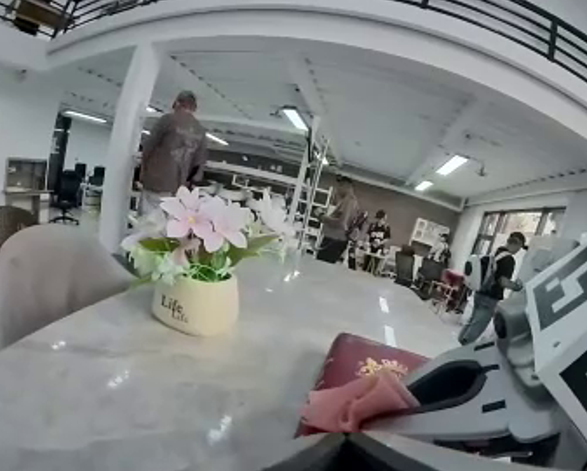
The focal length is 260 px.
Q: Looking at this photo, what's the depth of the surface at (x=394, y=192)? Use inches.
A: 185.5in
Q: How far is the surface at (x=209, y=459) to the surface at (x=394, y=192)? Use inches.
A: 198.4in
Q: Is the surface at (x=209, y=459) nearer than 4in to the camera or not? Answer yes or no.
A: no
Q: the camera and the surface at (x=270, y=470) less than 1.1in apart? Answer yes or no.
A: no
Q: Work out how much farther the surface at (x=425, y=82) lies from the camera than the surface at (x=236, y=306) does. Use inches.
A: 86.5in
